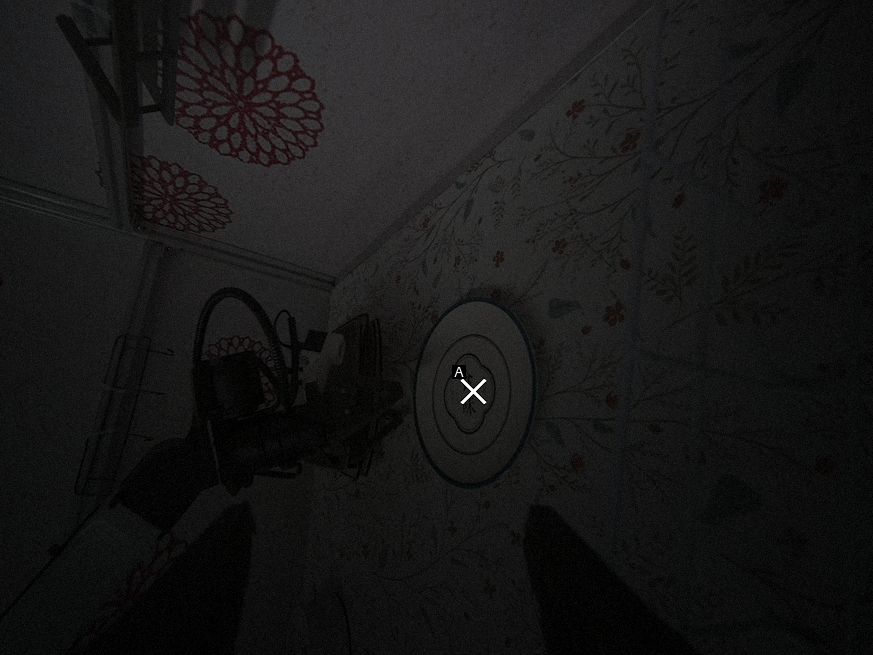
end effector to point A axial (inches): 10.1
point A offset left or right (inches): right by 3.6
